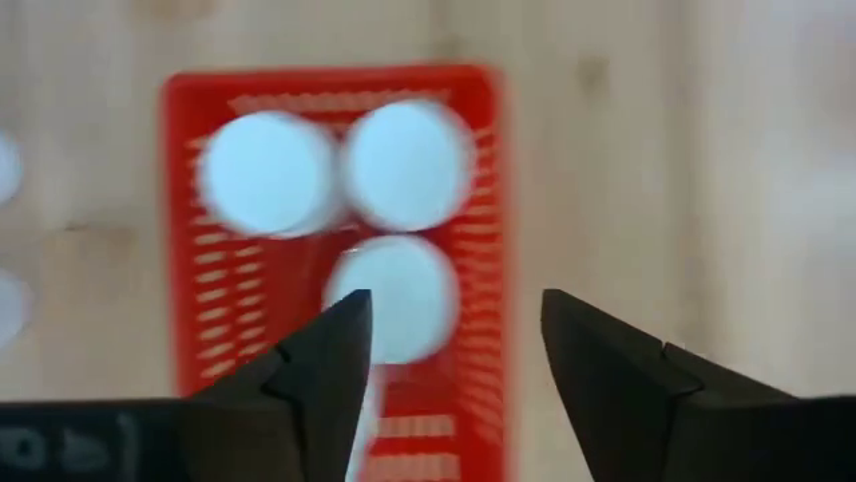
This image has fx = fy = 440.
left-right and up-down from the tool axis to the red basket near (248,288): left: 83 mm; down: 27 mm
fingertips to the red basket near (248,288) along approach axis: 63 mm
